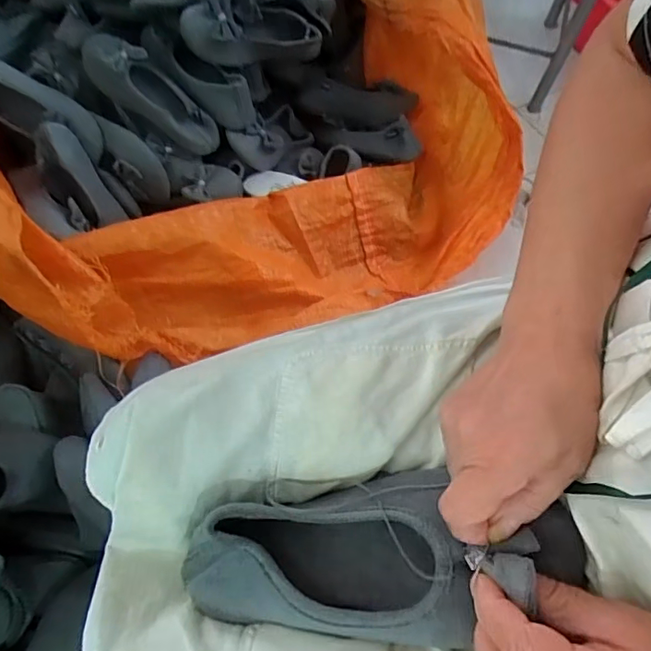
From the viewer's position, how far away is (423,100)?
1081 millimetres

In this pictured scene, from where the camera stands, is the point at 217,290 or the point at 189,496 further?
the point at 217,290

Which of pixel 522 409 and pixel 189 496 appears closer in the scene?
pixel 522 409

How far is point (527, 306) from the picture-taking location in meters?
0.302

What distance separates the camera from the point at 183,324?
81.7cm

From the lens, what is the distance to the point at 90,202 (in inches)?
31.99

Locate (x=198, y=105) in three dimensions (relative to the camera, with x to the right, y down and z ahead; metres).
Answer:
(-0.213, -0.370, 0.878)

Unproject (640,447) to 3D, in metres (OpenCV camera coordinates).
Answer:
(0.142, 0.055, 0.234)

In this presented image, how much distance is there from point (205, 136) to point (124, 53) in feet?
0.582

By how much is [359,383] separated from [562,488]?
13.8cm

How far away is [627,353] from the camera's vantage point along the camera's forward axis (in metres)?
0.246

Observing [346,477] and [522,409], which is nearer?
[522,409]

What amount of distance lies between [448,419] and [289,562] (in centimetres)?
14.5

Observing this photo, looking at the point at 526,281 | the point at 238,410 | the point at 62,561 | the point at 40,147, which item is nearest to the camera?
the point at 526,281

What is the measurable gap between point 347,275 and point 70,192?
45.3 cm

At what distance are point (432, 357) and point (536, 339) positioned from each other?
0.090 m

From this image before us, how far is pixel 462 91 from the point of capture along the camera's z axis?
3.307 feet

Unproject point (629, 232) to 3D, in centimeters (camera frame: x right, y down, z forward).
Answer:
(17.1, -5.2, 29.4)

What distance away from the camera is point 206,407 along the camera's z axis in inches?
13.26

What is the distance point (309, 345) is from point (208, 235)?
0.462 metres

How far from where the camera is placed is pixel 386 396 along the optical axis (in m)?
0.358

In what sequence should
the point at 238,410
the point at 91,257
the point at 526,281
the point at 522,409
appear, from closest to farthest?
the point at 522,409 → the point at 526,281 → the point at 238,410 → the point at 91,257

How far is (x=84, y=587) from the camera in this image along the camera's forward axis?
2.022ft
